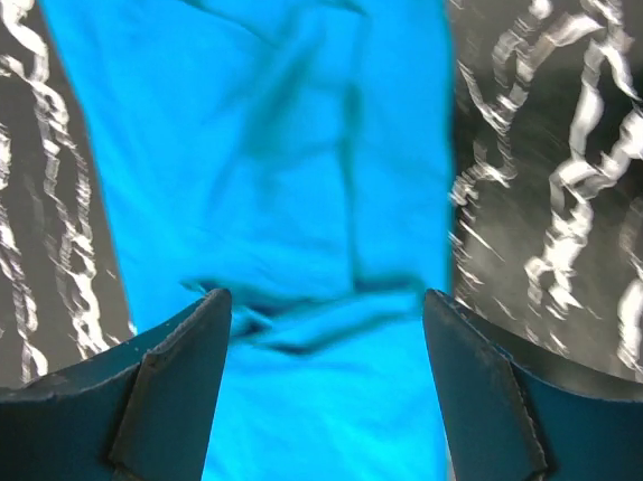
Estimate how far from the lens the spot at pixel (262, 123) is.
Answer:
About 0.257 metres from the camera.
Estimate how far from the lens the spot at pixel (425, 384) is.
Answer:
About 0.274 metres from the camera.
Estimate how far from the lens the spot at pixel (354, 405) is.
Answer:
About 0.285 metres from the camera.
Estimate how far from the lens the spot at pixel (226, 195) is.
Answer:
About 0.268 metres from the camera.
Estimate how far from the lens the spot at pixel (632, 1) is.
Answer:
About 0.216 metres from the camera.
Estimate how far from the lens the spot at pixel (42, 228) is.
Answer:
About 0.315 metres from the camera.
